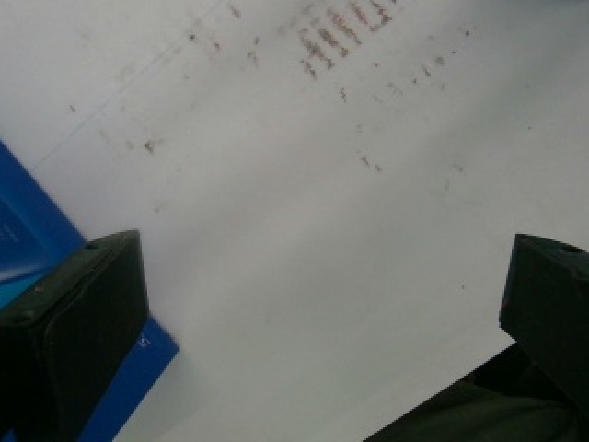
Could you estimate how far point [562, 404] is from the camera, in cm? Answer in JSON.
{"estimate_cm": 44.7}
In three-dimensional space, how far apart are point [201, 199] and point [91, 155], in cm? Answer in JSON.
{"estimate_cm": 8.1}
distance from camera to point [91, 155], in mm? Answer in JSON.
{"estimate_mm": 266}
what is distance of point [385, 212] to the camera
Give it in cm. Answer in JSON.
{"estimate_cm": 26.6}
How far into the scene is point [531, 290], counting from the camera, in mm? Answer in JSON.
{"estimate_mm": 87}
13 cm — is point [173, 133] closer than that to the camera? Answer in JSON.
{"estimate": false}
